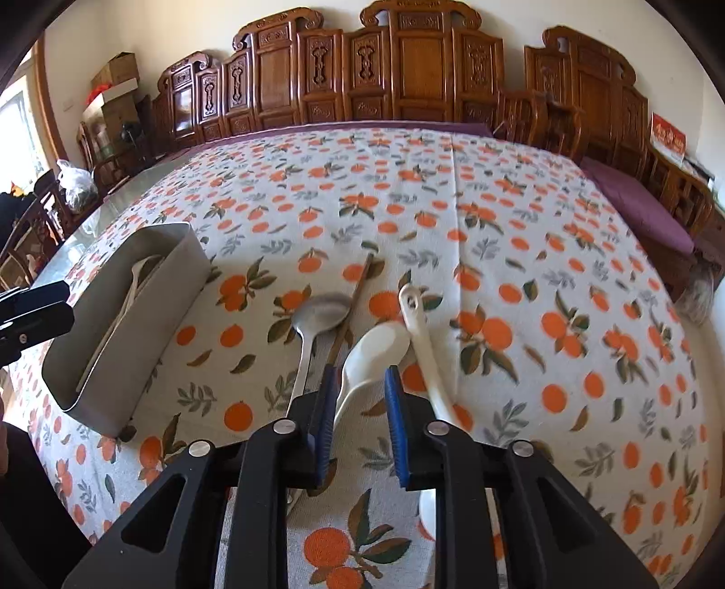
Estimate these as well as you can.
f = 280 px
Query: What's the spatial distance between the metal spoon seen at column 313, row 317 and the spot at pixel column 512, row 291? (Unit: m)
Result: about 0.160 meters
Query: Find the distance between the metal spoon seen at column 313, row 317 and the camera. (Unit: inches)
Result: about 7.5 inches
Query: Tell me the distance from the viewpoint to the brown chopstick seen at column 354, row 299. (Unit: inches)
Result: about 8.4 inches
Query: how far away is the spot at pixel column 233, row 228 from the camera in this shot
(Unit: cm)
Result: about 30.5 centimeters
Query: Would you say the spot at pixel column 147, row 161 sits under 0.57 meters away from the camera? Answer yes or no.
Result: no
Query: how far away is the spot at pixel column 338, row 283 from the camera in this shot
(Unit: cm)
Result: about 22.7 centimeters
